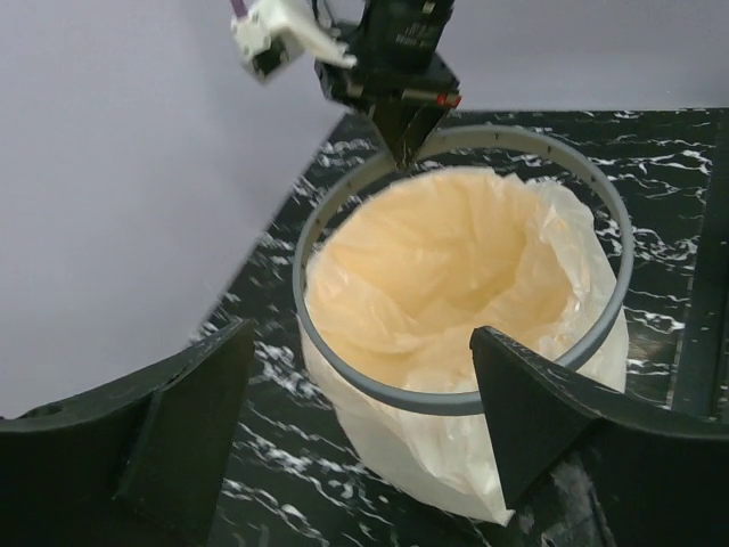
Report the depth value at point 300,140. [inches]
36.6 inches
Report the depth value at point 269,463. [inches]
23.9 inches
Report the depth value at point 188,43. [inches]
26.9 inches
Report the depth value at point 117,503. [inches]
2.9 inches
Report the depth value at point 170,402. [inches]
3.6 inches
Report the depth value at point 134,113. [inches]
25.1 inches
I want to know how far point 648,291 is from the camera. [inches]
21.8 inches
